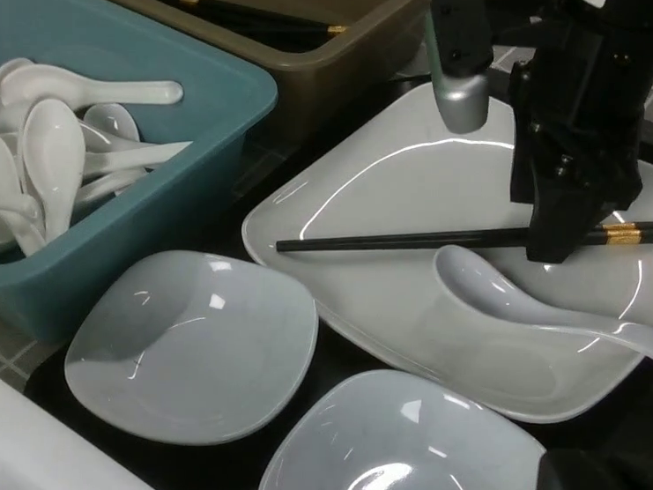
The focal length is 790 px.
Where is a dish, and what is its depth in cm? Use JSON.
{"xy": [189, 352], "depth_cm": 45.6}
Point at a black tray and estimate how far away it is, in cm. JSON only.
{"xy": [644, 423], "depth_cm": 41.4}
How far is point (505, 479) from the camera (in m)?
0.39
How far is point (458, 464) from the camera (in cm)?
39.9
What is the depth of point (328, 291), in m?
0.49
